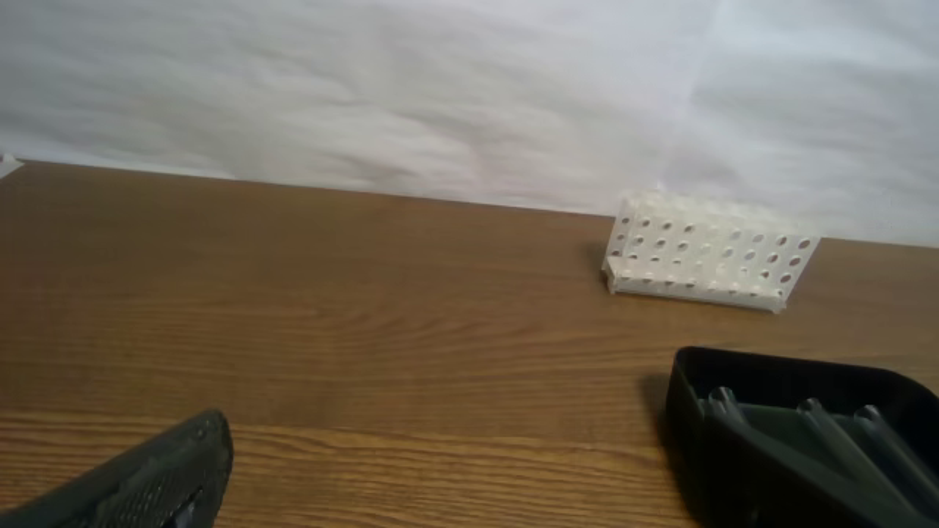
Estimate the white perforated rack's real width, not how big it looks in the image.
103 mm

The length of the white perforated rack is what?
195 mm

